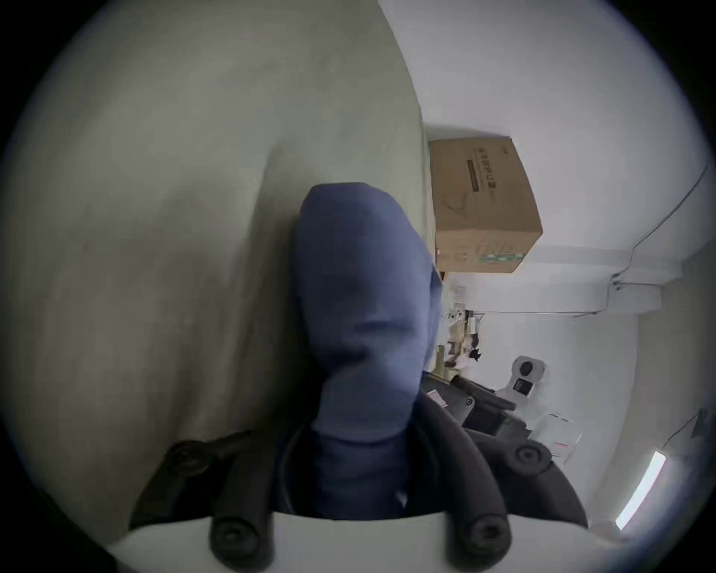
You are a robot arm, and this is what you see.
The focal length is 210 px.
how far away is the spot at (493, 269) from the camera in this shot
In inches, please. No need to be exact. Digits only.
42

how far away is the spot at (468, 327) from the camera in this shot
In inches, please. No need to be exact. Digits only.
101

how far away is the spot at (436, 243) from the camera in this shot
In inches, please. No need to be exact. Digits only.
36

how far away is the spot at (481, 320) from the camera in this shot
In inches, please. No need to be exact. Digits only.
115

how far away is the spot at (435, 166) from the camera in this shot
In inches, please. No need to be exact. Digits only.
36

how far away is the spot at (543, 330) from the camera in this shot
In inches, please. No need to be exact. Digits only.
95

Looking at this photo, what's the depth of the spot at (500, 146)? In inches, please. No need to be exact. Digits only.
31

